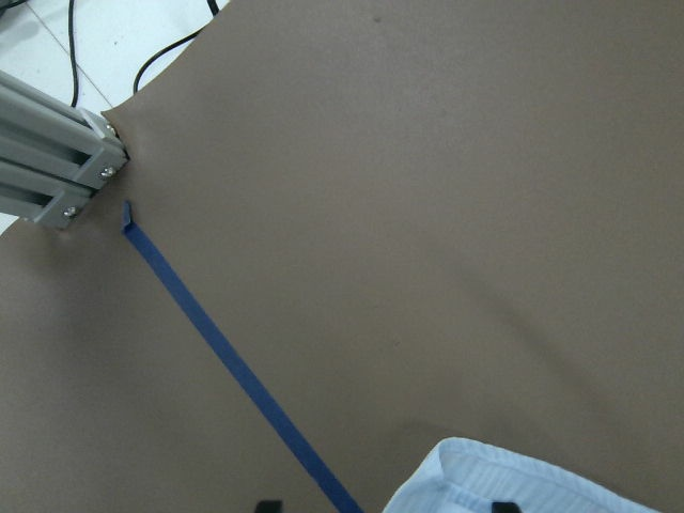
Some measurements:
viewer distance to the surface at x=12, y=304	12.4 inches.
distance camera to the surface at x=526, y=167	9.9 inches.
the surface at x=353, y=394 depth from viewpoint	10.2 inches.
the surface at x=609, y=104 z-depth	9.6 inches.
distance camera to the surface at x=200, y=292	11.2 inches.
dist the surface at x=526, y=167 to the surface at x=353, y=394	5.8 inches.
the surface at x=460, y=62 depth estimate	10.5 inches.
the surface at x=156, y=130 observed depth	12.0 inches.
